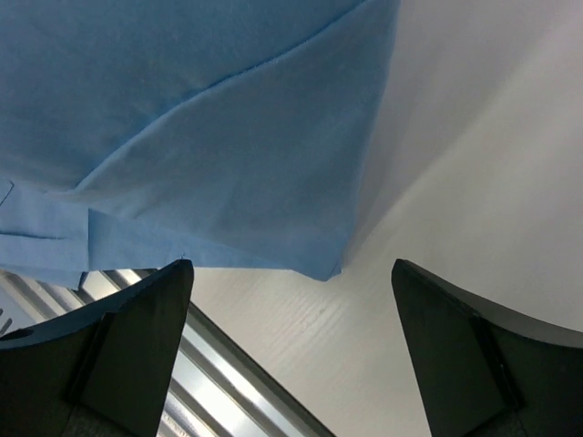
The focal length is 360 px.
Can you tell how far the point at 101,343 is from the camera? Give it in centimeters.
8.1 centimeters.
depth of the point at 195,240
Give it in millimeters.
235 millimeters.
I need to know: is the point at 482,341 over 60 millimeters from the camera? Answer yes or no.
Yes.
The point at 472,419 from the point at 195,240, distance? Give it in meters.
0.189 meters.
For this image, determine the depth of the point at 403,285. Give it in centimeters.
13.8 centimeters.
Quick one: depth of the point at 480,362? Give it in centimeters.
8.1 centimeters.
